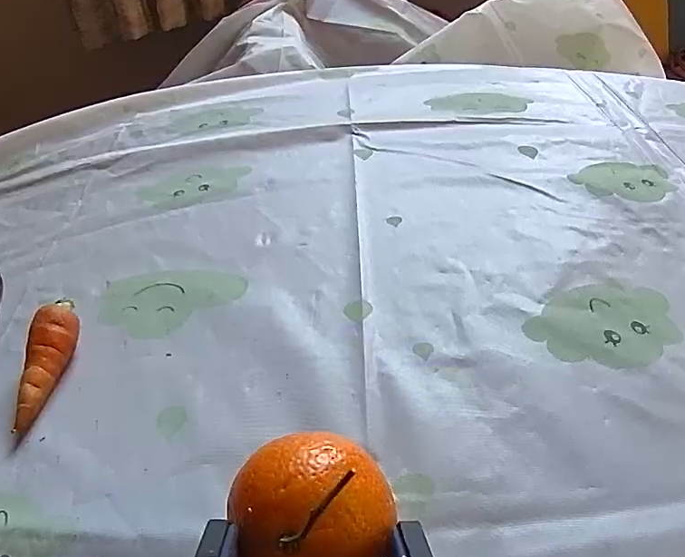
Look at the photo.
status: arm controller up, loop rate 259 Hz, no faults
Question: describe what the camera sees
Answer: A gripper is at an orange fruit with a stem on a table covered by a white cloth with green smiling cloud prints, with a carrot off to the left.

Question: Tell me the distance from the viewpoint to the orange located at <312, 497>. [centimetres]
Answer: 11.0cm

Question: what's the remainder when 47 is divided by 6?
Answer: 5

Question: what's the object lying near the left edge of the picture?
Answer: It's a small carrot.

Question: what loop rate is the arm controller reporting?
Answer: 259 Hz

